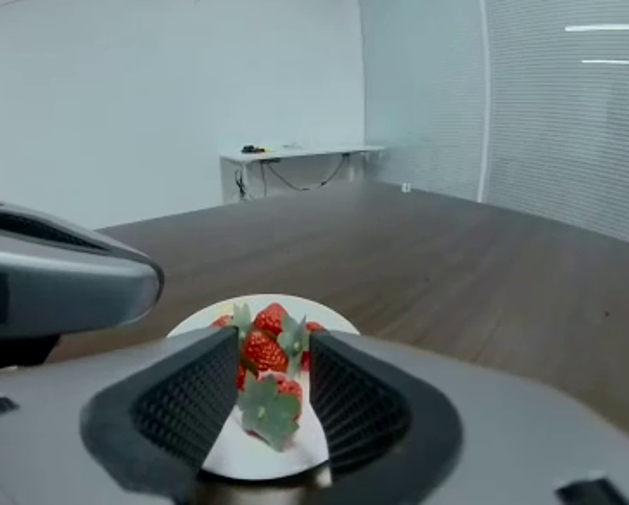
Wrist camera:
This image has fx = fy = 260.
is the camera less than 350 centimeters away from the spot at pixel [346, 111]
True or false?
true
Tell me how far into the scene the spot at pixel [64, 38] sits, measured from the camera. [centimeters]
91.8
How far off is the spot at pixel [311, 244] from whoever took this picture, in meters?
0.382
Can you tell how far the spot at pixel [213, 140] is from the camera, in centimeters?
174.1
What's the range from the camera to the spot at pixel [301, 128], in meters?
2.023
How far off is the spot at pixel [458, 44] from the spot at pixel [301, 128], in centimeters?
132.5
